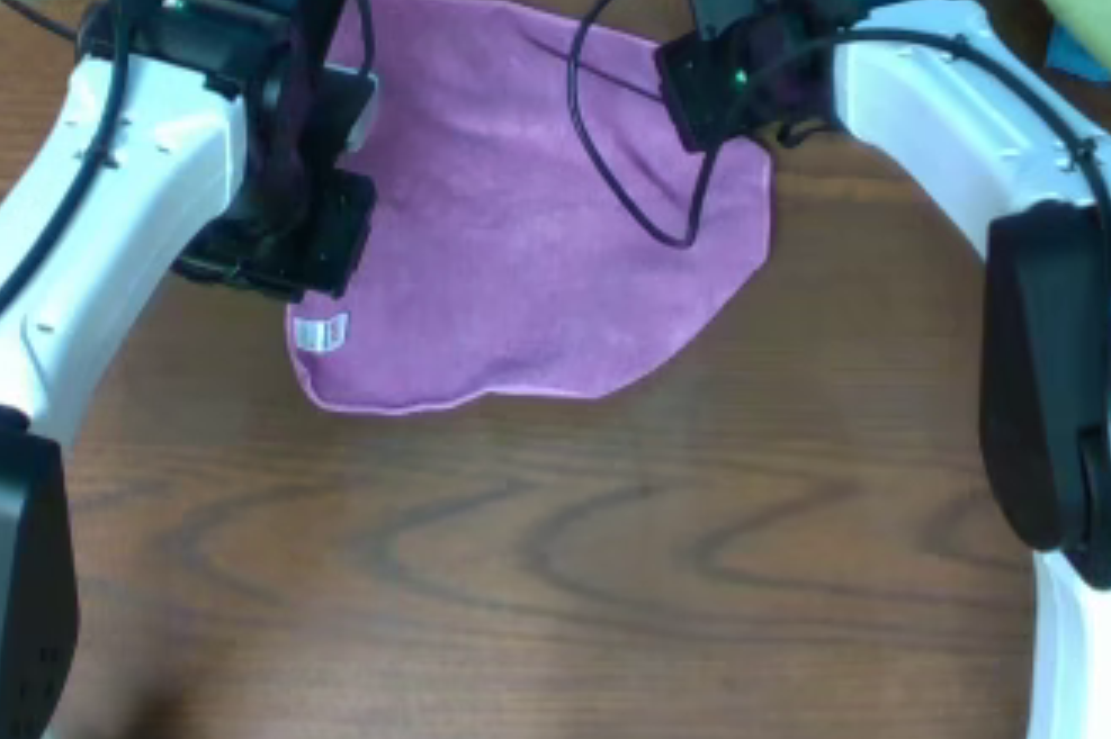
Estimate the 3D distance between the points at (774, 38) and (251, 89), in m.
0.267
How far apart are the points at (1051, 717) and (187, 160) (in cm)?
41.6
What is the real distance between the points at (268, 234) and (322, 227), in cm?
4.5
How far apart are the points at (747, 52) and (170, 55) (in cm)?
36.1
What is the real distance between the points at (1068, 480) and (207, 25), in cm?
35.7
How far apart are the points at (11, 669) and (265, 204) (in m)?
0.282
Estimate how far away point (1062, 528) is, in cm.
53.6
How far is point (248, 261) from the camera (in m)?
0.753
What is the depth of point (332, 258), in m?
0.758
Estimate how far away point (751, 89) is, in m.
0.835
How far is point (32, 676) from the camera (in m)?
0.484
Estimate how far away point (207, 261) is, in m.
0.761
